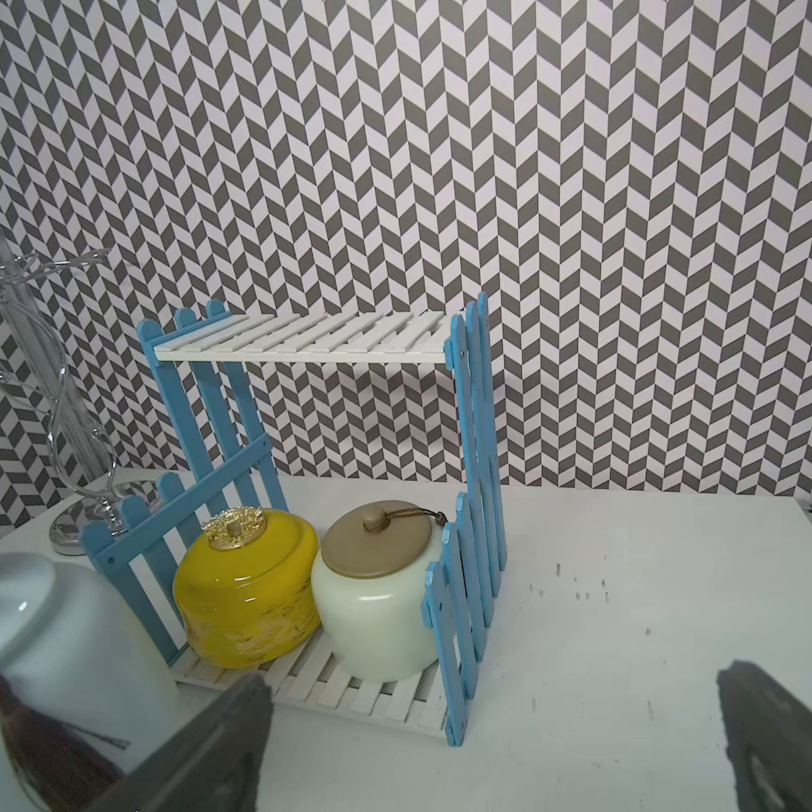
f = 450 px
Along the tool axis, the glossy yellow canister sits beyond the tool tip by 22.3 centimetres.
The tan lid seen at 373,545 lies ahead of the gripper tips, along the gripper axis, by 23.8 centimetres.
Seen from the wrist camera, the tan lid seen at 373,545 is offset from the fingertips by 8.2 centimetres to the left.
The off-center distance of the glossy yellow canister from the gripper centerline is 19.6 centimetres to the left.
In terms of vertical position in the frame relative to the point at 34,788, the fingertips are further up.
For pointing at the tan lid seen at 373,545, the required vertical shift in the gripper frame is down.
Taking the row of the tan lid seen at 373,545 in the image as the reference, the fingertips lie below it.
